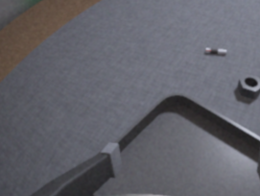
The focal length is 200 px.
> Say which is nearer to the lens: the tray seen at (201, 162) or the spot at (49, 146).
The nearer one is the tray seen at (201, 162).
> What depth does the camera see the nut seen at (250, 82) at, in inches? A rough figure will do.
The camera is 12 in from the nut seen at (250, 82).
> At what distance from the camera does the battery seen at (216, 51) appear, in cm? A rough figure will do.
38 cm from the camera.
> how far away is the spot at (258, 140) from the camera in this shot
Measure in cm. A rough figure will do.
I'd estimate 22 cm.
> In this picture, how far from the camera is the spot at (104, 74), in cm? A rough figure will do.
Depth: 42 cm.
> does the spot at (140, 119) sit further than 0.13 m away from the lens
Yes
